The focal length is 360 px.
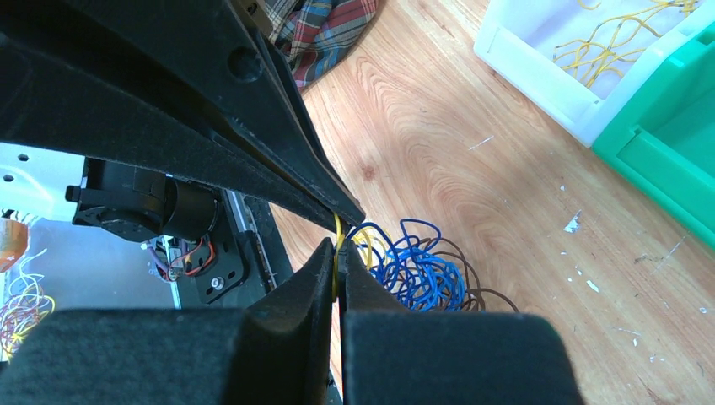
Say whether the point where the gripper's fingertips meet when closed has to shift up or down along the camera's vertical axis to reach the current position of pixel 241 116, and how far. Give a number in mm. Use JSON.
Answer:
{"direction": "up", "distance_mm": 42}

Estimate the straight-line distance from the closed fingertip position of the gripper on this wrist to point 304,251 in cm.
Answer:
21.6

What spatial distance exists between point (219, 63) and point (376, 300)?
67 millimetres

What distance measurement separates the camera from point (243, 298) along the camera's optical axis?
0.377 m

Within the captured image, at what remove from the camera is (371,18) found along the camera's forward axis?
387 mm

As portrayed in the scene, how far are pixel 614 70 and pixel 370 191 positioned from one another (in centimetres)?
21.0

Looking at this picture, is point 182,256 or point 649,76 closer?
point 649,76

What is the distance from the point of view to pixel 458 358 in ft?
0.103

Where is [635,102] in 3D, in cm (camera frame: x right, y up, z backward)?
(15.8, 5.5, -20.2)

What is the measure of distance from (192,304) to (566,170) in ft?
1.292

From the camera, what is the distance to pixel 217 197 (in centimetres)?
42.3

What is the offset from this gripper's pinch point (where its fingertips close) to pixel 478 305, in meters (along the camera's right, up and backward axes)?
(0.098, -0.058, -0.119)

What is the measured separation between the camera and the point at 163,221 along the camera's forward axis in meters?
0.364

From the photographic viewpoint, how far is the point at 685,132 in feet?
0.765

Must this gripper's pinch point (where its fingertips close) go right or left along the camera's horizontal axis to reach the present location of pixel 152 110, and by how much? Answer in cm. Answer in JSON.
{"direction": "left", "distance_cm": 4.0}

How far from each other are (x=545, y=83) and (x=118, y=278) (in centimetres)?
55.6

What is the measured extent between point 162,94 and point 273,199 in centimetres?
4.6

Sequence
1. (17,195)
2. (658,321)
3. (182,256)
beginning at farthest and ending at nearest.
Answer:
(182,256), (17,195), (658,321)

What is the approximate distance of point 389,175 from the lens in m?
0.336

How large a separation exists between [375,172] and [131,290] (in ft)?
1.223

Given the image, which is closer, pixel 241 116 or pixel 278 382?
pixel 278 382

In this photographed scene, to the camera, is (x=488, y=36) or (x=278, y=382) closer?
(x=278, y=382)

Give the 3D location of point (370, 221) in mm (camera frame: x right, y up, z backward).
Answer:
(15, -19, -330)

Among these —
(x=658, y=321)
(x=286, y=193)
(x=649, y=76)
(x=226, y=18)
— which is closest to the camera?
(x=226, y=18)

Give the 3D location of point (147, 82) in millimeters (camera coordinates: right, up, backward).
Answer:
(-49, 28, -85)

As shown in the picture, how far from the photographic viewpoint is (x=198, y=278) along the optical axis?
411mm

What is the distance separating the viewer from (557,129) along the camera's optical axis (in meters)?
0.274
